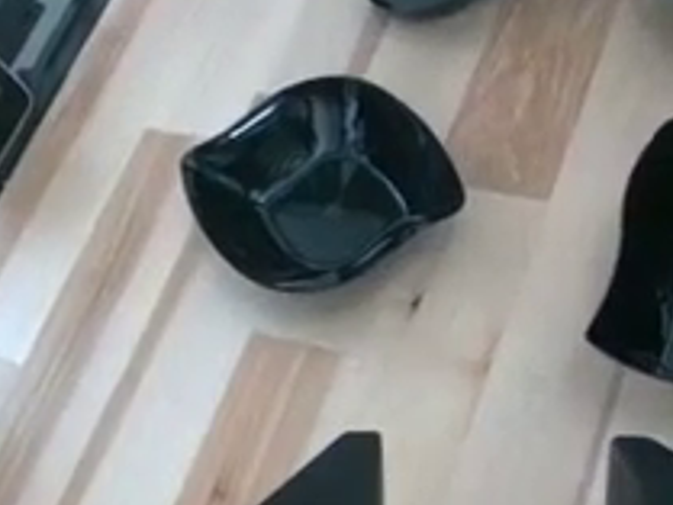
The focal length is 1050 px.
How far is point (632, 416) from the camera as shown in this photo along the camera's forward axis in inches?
12.76

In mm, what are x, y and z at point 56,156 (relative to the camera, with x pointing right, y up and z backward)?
(-119, 41, -455)

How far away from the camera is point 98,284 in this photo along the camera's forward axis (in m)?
0.415

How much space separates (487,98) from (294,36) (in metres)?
0.094

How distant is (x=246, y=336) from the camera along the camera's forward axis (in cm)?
38.3

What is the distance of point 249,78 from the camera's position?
0.443 m

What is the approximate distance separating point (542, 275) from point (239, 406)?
11.6 cm

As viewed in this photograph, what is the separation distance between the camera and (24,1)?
47.9 cm

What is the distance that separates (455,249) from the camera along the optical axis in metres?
0.373

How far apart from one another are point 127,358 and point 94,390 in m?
0.017

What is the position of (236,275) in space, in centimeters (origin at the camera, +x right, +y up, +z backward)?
(-3.7, -0.9, -39.7)

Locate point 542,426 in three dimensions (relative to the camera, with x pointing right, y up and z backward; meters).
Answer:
(0.067, -0.056, -0.331)

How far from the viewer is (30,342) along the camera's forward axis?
16.17 inches

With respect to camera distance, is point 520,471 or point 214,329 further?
point 214,329

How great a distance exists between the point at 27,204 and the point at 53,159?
0.023 m

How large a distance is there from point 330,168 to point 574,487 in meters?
0.146

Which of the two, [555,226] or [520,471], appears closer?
[520,471]

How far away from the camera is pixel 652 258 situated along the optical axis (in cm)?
33.3

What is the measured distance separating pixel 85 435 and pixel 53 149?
0.451ft

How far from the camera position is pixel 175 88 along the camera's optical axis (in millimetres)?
454
